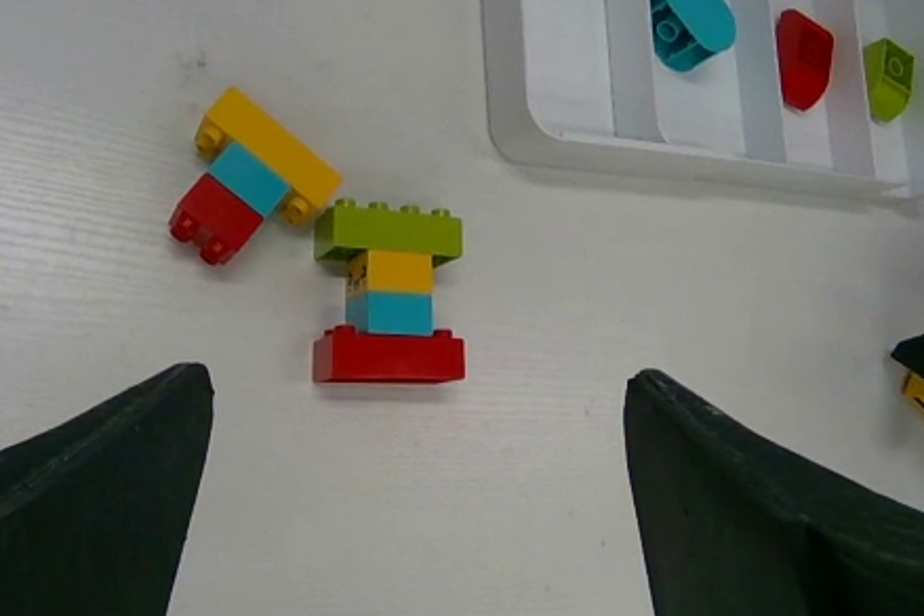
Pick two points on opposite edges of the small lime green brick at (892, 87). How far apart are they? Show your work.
True size ≈ 5.4 cm
Endpoints: (887, 38), (895, 115)
Size in the image = √((895 - 887)² + (115 - 38)²) = 77 px
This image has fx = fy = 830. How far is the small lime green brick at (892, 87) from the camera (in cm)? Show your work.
Depth = focal length · true size / size in the image = 830 · 5.4 / 77 = 58.2 cm
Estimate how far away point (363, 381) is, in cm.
37.0
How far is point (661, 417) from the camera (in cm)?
12.2
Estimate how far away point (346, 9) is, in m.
0.416
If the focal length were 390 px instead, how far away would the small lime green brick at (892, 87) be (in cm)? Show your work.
Depth = focal length · true size / size in the image = 390 · 5.4 / 77 = 27.4 cm
